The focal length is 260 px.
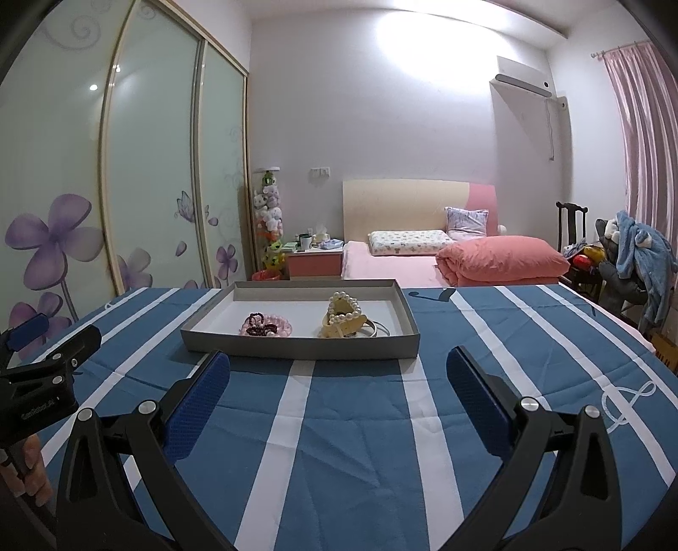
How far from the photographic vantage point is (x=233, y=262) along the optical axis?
2.011 meters

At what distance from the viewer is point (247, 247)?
229.6 cm

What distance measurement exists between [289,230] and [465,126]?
1966 millimetres

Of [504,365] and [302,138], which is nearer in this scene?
[504,365]

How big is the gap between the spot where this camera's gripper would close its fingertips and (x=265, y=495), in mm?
141

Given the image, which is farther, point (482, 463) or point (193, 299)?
point (193, 299)

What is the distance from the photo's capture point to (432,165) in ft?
6.940

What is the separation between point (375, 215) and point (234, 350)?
2.053 m

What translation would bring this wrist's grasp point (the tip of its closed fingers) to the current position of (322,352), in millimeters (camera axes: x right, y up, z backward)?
(-21, -56, -178)

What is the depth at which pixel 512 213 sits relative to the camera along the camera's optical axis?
2.166 m

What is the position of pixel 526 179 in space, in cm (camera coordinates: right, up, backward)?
(192.9, 98.3, -205.4)

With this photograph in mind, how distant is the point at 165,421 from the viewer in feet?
0.187

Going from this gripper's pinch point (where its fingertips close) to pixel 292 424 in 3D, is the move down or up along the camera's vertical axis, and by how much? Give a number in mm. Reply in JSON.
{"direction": "down", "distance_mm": 103}

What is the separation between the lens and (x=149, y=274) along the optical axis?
1.061 m

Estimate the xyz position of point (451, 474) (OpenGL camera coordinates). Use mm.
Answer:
(88, -156, -146)

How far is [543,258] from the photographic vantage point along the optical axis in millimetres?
1042

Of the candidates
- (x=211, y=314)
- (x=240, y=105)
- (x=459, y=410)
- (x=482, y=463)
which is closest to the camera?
(x=482, y=463)

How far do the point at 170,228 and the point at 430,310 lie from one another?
1.399 m

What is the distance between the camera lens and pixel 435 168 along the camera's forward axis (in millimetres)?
2119

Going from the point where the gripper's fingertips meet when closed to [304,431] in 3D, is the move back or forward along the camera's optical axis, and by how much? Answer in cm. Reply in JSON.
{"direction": "forward", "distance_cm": 7.7}

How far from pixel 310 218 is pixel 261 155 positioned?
30.29 inches

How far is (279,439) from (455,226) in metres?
2.240

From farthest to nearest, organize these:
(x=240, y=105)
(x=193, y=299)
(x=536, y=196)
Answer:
(x=536, y=196)
(x=240, y=105)
(x=193, y=299)

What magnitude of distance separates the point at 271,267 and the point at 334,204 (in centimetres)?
78.8

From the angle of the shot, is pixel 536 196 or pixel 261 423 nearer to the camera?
pixel 261 423

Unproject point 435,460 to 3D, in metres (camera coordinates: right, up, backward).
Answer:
(0.079, -0.151, -0.164)

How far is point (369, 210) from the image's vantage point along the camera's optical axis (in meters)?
2.211
